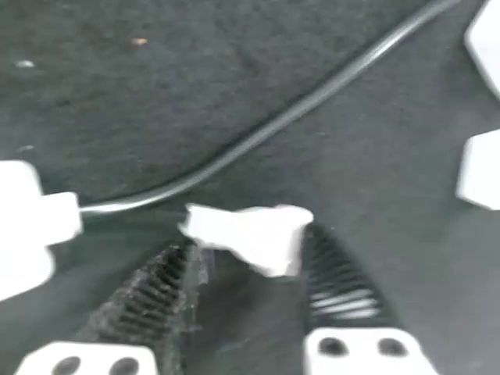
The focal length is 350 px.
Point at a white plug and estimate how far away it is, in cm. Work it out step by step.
Pixel: (246, 226)
Edges: (192, 240), (301, 241)
Span in pixels = √((301 − 192)² + (241 − 240)²) = 109 px
Actual span ≈ 3.5 cm
Depth = focal length × actual span / span in pixels = 350 × 3.5 / 109 = 11.2 cm
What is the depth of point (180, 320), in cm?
8.9
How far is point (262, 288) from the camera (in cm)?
13.6
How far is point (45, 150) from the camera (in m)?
0.088
